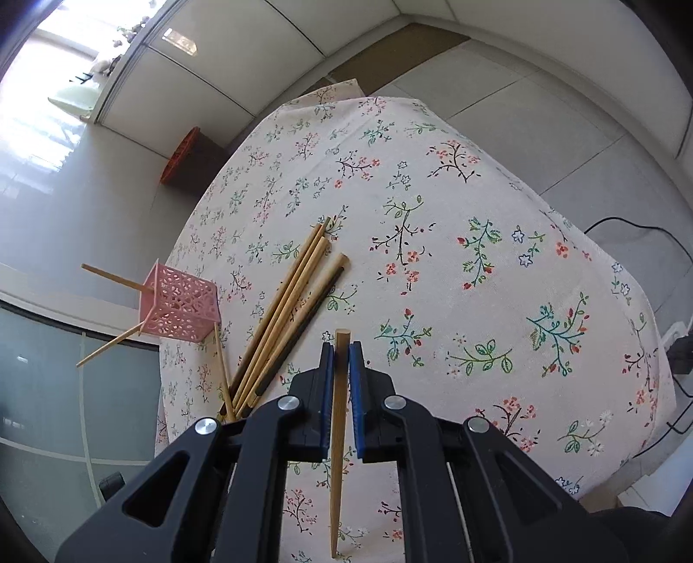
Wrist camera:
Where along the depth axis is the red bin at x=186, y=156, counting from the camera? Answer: 0.746 m
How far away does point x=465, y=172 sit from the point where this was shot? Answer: 0.189 m
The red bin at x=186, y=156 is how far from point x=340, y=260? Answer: 0.868 m
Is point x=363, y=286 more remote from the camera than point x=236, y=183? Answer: no
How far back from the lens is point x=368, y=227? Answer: 0.232 m
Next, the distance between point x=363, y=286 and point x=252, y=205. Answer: 0.238 m
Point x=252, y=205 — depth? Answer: 0.363 m
